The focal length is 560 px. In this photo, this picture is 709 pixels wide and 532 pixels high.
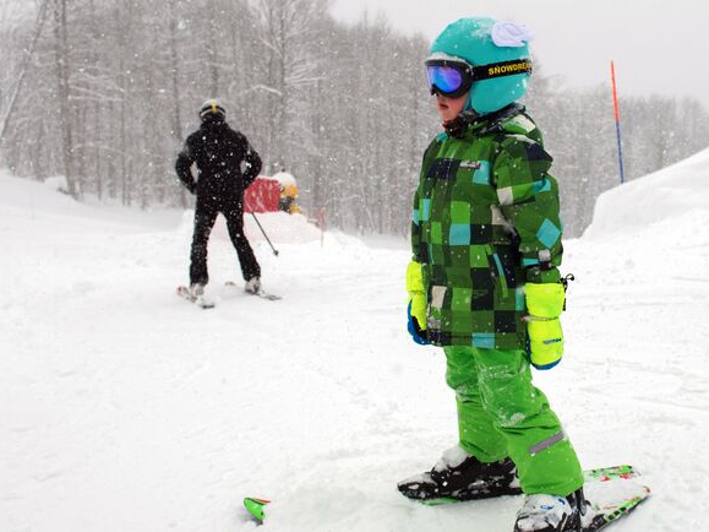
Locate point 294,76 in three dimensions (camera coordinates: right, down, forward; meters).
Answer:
(-3.13, -9.86, 29.22)

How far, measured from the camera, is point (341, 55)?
38612mm

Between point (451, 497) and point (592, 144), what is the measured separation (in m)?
56.9

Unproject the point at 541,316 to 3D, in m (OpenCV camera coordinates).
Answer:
(0.62, 0.17, 1.89)

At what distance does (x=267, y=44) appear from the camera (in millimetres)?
28186

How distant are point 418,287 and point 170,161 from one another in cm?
3487

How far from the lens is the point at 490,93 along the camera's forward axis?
2016 millimetres

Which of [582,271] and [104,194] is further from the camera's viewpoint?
[104,194]

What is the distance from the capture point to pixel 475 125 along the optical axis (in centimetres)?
207

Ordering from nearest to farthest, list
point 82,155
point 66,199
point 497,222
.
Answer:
point 497,222, point 66,199, point 82,155

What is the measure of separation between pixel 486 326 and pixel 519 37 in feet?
3.37

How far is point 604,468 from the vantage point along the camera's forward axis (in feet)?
7.72

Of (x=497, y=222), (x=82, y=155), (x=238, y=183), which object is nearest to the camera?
(x=497, y=222)

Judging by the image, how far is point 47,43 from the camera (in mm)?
28374

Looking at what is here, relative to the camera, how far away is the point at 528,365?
205 cm

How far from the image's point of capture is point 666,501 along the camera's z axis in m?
2.17

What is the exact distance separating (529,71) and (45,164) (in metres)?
48.9

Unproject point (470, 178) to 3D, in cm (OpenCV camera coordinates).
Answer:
(41, -31, 202)

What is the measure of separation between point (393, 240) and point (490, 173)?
34.9 meters

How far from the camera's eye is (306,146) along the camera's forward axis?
30720mm

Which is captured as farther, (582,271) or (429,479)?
(582,271)

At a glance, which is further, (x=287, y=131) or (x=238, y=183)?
(x=287, y=131)

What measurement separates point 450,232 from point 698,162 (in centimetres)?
975
